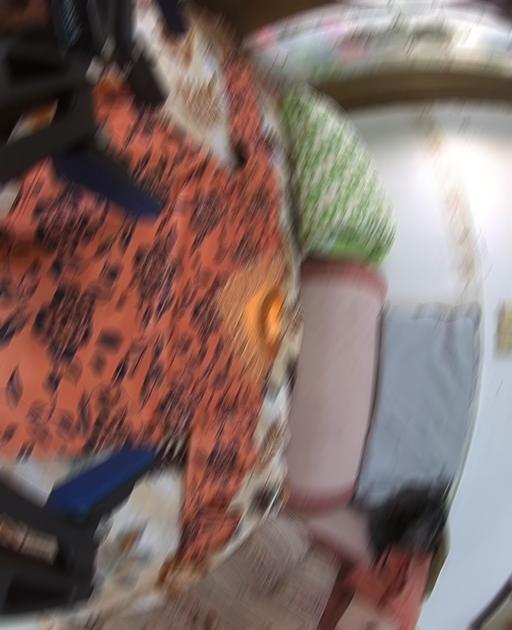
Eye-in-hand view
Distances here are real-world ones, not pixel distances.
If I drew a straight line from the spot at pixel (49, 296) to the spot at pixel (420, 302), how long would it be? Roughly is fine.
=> 105 cm
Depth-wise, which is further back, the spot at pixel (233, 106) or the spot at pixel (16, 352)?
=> the spot at pixel (233, 106)
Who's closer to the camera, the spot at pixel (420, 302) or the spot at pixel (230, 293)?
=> the spot at pixel (230, 293)
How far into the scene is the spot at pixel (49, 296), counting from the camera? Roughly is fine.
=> 22 cm
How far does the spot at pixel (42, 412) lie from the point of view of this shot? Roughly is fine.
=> 21 cm
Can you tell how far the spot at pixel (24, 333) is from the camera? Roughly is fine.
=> 20 cm
